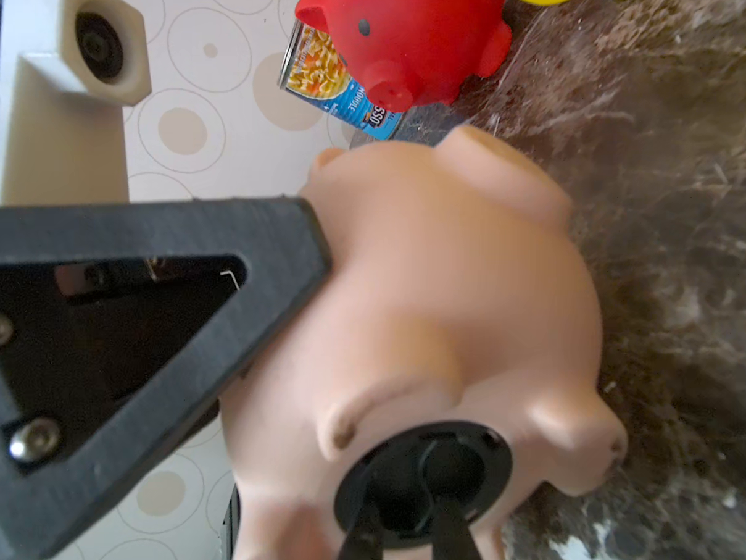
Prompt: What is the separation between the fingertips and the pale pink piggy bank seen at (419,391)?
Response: 0.038 meters

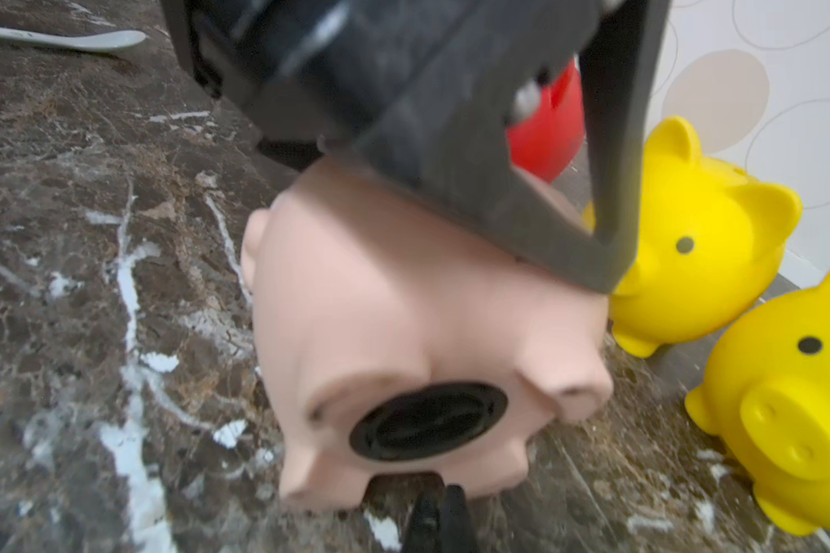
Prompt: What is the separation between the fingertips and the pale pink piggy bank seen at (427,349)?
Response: 0.043 meters

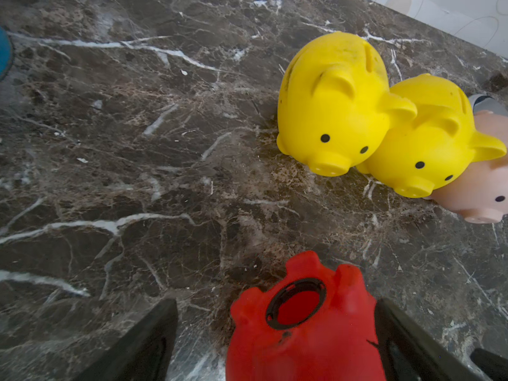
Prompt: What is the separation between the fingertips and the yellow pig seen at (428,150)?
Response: 0.185 meters

